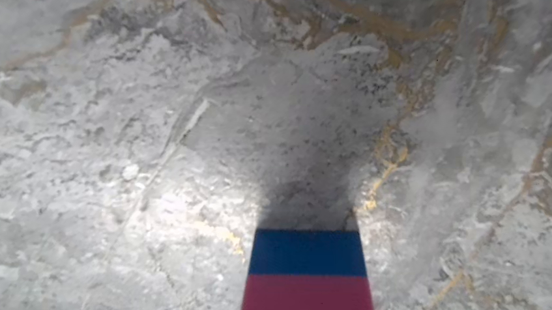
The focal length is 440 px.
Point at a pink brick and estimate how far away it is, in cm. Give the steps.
Pixel: (315, 305)
Edges: (242, 305), (373, 309)
Size in pixels = √((373 - 242)² + (309 - 305)²) = 131 px
Actual size ≈ 2.8 cm
Depth = focal length · actual size / size in pixels = 440 · 2.8 / 131 = 9.4 cm
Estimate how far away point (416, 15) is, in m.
0.101
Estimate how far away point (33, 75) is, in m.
0.103
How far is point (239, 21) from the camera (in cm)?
10.0
